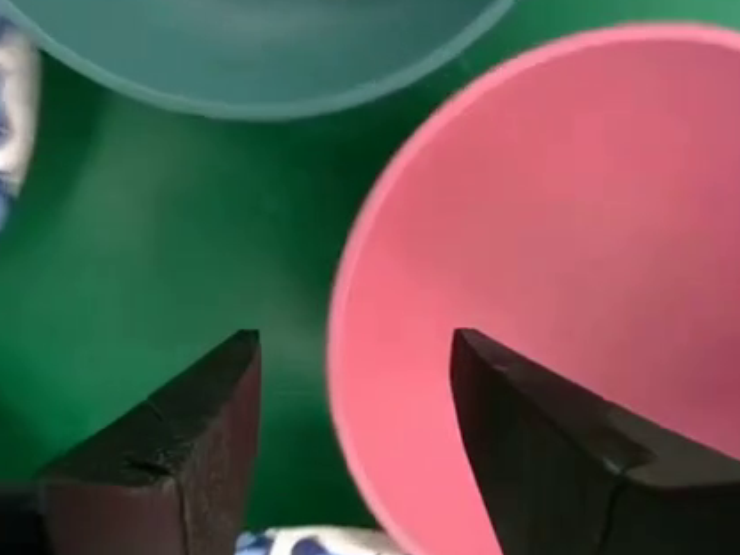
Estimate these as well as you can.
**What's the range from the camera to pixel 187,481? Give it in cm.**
6.0 cm from the camera.

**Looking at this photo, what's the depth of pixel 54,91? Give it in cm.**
Roughly 18.3 cm from the viewpoint.

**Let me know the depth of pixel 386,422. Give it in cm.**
Approximately 17.1 cm.

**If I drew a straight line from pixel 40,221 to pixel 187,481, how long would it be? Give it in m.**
Straight line: 0.168 m.

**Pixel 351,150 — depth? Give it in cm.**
Depth: 20.1 cm.

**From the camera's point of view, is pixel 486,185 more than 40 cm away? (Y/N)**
N

